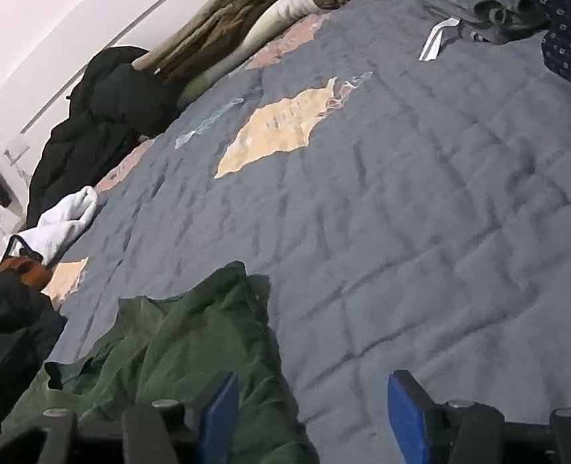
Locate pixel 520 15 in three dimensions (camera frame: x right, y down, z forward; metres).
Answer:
(0.230, -0.221, 0.423)

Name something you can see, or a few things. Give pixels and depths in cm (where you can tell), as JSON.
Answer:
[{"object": "garment", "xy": [200, 349]}, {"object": "quilt", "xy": [453, 190], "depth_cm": 33.6}]

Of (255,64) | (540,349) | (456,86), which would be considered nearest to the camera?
(540,349)

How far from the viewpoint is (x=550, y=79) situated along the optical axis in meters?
0.347

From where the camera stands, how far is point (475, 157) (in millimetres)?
344

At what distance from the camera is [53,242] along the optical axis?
99.8cm

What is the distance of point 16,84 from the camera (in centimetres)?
163.0

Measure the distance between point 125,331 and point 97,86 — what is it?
3.593 feet

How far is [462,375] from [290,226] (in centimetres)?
26.0

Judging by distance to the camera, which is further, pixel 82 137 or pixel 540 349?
pixel 82 137

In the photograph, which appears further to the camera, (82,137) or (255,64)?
(82,137)

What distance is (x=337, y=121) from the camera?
22.88 inches

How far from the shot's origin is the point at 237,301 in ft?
1.232

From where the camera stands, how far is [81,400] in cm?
43.4

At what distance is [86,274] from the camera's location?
0.773m

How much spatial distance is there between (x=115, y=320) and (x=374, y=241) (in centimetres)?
31.0

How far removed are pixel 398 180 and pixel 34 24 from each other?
1705mm

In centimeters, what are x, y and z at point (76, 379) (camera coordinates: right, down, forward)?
(-21.7, 14.8, 46.3)
